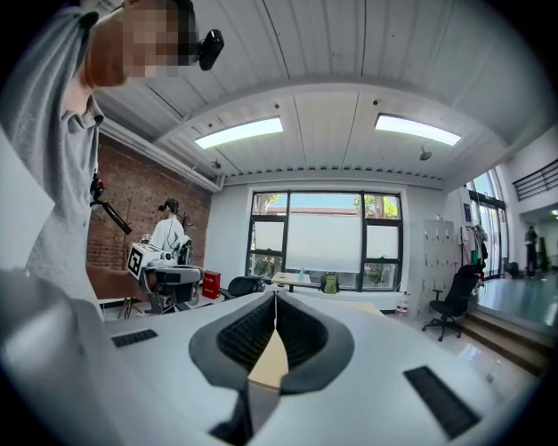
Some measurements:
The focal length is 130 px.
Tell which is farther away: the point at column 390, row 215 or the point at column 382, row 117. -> the point at column 390, row 215
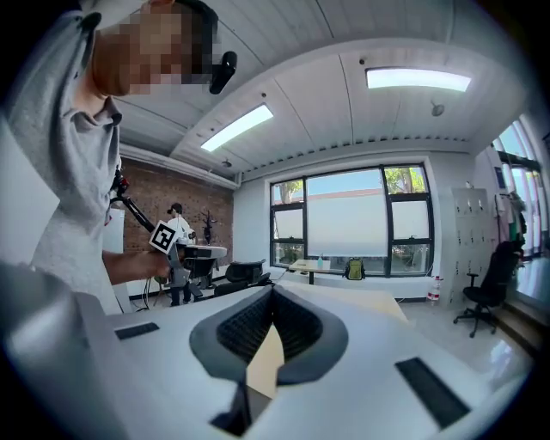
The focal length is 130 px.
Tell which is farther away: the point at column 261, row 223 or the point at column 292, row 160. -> the point at column 261, row 223
